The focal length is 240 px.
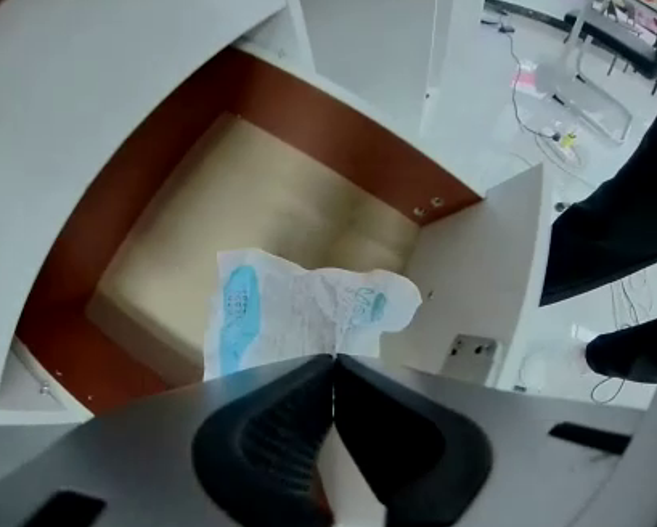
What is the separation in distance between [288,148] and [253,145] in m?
0.04

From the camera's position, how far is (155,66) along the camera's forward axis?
0.08 metres

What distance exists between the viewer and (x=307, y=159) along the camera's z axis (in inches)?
10.61

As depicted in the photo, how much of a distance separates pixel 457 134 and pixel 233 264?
3.582 ft

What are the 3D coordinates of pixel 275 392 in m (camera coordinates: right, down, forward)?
(-0.017, 0.042, 0.074)

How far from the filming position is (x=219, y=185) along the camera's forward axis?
0.821 ft

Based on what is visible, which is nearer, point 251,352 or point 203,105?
point 251,352

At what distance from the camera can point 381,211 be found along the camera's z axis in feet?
0.93

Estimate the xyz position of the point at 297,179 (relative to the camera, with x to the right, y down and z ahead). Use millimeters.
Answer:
(-36, -98, 268)

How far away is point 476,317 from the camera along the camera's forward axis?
14.7 centimetres

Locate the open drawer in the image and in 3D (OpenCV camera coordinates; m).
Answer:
[227, 192], at (-0.114, -0.079, 0.252)

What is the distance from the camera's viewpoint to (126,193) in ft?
0.62

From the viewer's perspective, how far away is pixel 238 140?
25.5cm

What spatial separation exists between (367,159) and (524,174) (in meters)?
0.14

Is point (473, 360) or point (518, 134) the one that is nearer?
point (473, 360)

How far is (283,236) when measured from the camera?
26.2 centimetres

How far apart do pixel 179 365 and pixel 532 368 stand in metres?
0.92

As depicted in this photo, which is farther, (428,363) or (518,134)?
(518,134)
